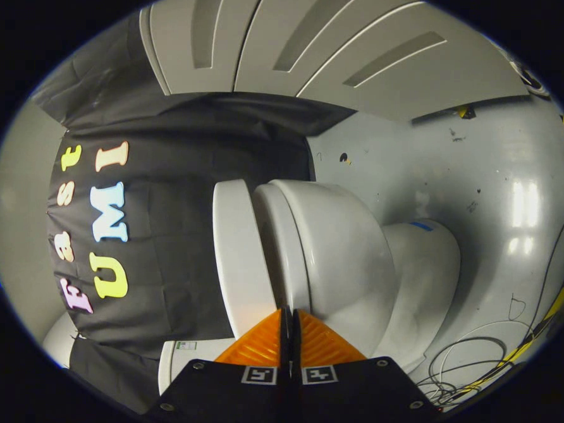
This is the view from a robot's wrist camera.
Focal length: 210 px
the black cloth wall at [181, 179] range from camera = 0.988m
range to the point at [348, 145] = 0.694m
nearer item, the point at [367, 88] vs the point at [360, 128] = the point at [367, 88]
sensor-to-point at [263, 133] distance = 1.050m
further back: the point at [364, 97] or the point at [174, 316] = the point at [174, 316]
the point at [218, 104] depth estimate = 0.842m
